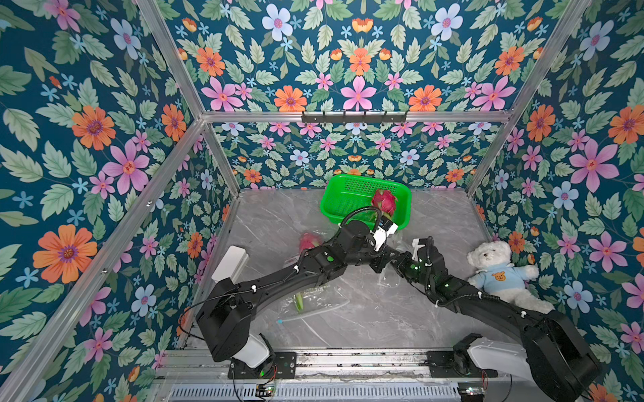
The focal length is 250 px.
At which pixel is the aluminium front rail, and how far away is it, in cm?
(185, 375), 74.2 cm
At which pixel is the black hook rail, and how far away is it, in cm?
(364, 118), 93.2 cm
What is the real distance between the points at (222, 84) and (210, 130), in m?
0.199
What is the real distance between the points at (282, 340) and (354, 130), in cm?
82.3
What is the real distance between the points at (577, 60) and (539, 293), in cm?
73.7
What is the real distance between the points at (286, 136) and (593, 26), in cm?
99.7
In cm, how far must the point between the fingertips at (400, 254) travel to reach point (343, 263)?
21.1
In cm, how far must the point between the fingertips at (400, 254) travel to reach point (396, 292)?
24.2
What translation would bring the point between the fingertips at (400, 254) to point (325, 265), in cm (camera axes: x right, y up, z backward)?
-21.1, 0.3, 16.4
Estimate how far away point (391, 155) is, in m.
1.114
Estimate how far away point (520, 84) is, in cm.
86.7
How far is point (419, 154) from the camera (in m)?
1.105
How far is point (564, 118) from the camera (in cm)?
74.7
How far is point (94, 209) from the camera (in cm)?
56.6
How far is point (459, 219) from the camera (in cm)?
111.7
